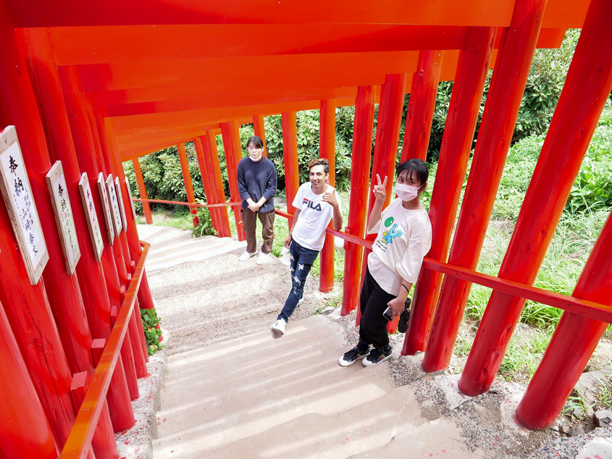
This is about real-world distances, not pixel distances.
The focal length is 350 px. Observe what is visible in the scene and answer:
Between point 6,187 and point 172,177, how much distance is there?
49.3 feet

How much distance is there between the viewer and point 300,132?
39.0ft

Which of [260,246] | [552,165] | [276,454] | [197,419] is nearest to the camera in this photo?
[552,165]

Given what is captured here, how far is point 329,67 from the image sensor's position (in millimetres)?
2643

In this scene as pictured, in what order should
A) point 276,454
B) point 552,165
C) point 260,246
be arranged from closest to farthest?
point 552,165, point 276,454, point 260,246

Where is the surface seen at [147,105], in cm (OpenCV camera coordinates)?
(-145, -113, 321)

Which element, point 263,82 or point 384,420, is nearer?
point 384,420

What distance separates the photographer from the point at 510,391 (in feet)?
7.76

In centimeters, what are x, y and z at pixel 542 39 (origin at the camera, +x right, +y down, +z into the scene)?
(190, -153, 284)

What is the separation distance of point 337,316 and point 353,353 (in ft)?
3.33

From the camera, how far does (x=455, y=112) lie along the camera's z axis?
7.47ft

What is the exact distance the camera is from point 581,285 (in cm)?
181

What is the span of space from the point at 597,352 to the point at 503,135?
79.6 inches

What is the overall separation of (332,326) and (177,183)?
12.9 meters

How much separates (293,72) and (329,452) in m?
2.58

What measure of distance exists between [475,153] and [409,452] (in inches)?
71.2

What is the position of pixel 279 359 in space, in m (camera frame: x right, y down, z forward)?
(-0.24, 1.21, 3.28)

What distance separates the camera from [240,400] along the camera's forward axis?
2.77m

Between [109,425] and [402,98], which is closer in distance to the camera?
[109,425]

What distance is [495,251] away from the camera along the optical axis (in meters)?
4.86

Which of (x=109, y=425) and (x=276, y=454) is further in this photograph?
(x=276, y=454)

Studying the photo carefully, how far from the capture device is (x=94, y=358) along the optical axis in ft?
6.14

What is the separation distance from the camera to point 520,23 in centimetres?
188
